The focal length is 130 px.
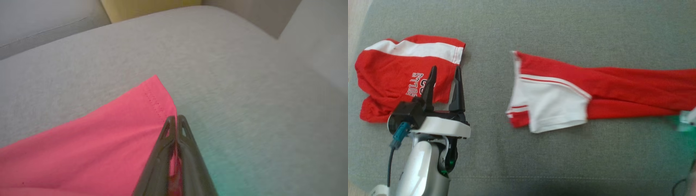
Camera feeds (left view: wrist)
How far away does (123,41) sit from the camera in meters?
0.236

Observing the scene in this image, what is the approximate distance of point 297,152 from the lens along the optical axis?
0.137 metres

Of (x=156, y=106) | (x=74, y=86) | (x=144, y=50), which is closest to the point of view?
(x=156, y=106)

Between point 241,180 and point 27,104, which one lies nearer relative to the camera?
point 241,180

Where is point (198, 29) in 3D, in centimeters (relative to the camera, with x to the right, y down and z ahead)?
(4.9, -16.0, 26.8)

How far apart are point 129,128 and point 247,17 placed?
421mm

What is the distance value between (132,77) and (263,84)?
18.3 centimetres

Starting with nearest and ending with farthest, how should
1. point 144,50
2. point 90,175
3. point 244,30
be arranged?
point 90,175 → point 144,50 → point 244,30

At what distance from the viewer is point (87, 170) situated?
0.117m

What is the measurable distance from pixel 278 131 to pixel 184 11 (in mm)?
319

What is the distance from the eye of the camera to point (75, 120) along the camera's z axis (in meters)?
0.140

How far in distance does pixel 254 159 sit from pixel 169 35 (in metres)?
0.237

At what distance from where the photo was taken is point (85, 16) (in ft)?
1.296

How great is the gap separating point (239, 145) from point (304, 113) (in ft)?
0.334

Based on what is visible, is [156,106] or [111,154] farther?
[156,106]

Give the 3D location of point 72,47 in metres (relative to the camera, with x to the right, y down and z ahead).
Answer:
(-0.177, -0.105, 0.226)

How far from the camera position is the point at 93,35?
249 mm

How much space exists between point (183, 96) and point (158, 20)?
216 mm

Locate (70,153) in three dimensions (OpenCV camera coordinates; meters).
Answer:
(-0.097, 0.042, 0.122)

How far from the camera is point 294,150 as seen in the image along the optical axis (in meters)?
0.139

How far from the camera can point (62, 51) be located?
0.221 m

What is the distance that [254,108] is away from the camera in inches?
6.50

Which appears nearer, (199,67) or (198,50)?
(199,67)
